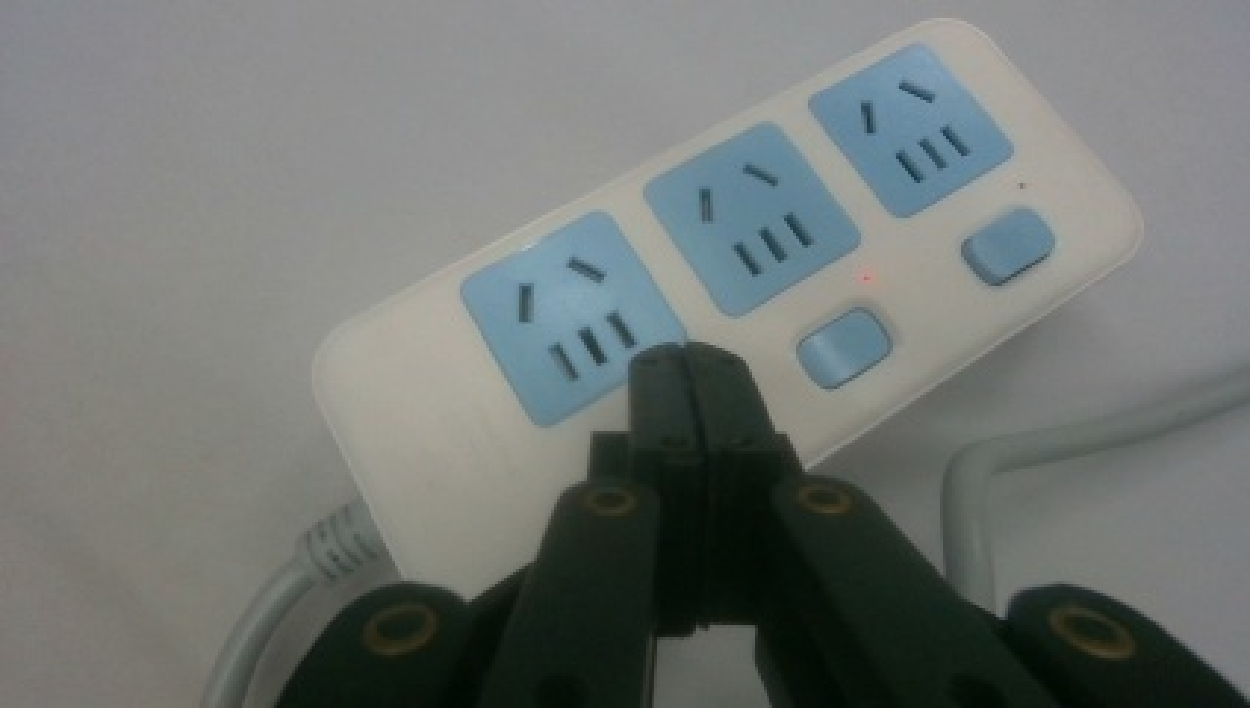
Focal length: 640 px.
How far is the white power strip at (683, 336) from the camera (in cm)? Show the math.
Physical size ≈ 16.5 cm
Opposite edges: (367, 498), (1076, 136)
Size in pixels = √((1076 - 367)² + (498 - 136)²) = 796 px
Depth = focal length × physical size / size in pixels = 640 × 16.5 / 796 = 13.3 cm
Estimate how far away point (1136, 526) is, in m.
0.146
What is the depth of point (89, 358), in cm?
15.0
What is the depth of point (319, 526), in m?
0.123
